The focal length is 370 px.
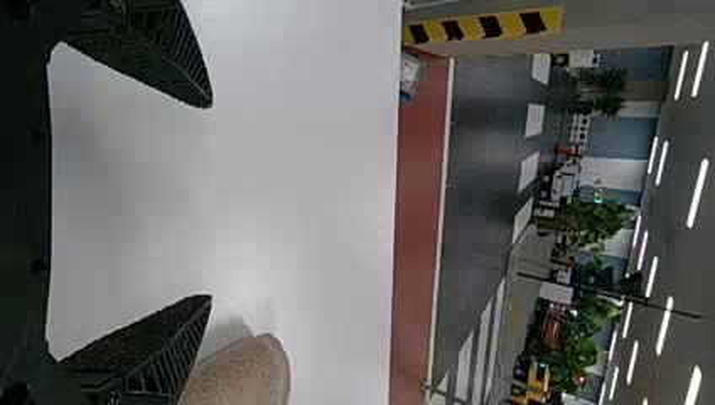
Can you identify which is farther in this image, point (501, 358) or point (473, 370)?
point (501, 358)

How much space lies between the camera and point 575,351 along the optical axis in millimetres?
9700

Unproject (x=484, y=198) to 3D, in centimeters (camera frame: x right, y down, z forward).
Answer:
(150.6, -3.3, 432.5)

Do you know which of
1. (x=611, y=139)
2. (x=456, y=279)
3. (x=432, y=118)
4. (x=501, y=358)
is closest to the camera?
(x=432, y=118)

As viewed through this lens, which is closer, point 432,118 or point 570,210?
point 432,118

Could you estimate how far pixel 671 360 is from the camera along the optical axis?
630.2 centimetres

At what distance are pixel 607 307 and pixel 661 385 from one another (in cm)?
560.3

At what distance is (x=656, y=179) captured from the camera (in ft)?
34.137

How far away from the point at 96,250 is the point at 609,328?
14887 mm

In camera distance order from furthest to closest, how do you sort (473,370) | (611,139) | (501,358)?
1. (611,139)
2. (501,358)
3. (473,370)

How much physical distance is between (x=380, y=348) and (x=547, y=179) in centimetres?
962.3

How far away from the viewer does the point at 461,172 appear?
3.412 m

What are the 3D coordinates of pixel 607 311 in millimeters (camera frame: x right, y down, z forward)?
(8019, 3537, 11590)

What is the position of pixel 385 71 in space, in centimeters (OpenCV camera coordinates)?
(3.0, -13.9, 39.3)

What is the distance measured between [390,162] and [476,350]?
17.984ft

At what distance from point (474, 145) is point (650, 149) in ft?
39.604

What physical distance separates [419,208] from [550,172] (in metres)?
8.052

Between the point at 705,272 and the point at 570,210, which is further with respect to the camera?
the point at 570,210

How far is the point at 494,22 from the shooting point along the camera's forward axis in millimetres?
1742

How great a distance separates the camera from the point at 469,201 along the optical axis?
12.532ft

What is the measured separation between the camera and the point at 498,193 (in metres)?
4.966

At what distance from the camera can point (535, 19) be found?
1647mm

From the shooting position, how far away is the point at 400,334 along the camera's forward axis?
8.880 feet
